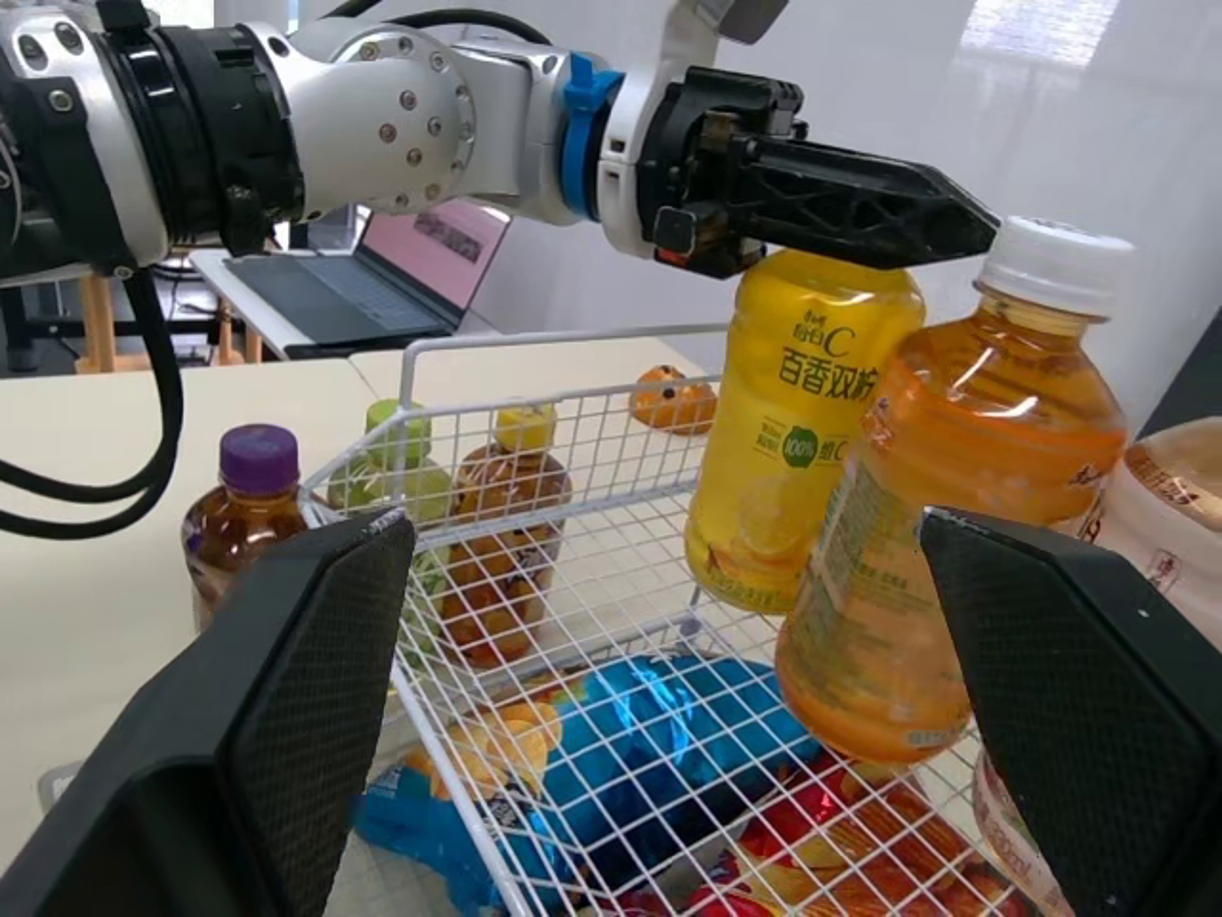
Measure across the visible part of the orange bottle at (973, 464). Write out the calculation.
Actual span ≈ 14.4 cm
Edge pixels: (822, 738), (1099, 238)
Span in the image = √((1099 - 822)² + (738 - 238)²) = 572 px
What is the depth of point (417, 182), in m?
0.245
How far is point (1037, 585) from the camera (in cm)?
7.8
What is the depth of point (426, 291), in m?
1.174
